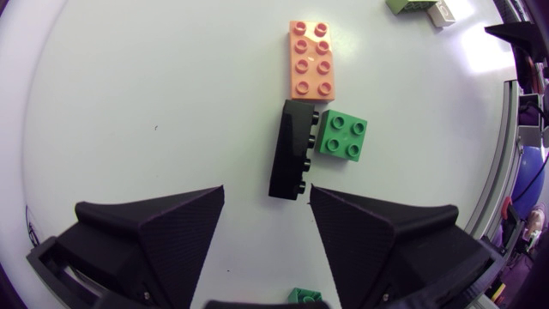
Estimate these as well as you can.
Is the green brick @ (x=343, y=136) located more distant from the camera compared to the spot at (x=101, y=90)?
no

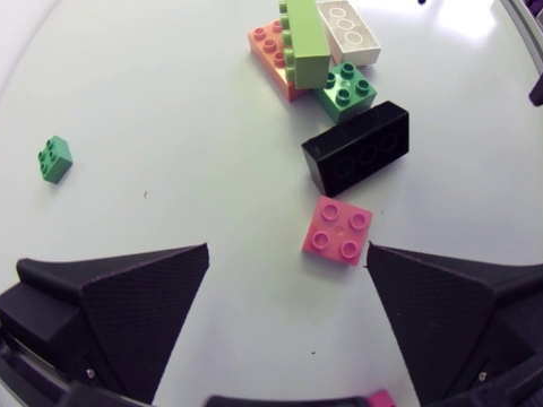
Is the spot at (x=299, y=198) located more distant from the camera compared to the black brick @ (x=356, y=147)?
yes

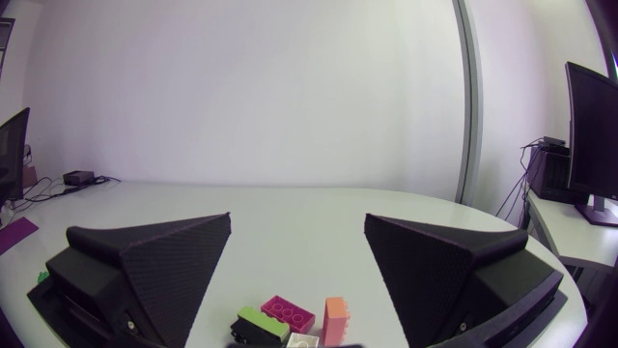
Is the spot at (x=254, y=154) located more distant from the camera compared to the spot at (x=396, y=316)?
yes

